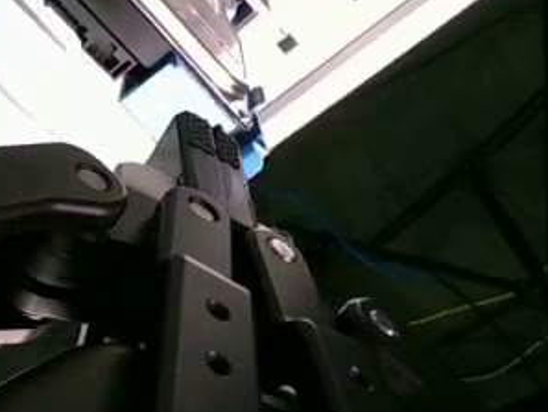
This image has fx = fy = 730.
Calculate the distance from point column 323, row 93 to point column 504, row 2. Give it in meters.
0.953 m
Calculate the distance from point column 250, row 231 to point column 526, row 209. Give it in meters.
1.376 m
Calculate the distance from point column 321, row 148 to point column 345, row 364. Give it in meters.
1.244 m
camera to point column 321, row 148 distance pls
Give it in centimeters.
133.5 cm
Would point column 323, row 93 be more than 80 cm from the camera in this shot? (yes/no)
no
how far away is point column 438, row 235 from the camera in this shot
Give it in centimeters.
143.7 cm
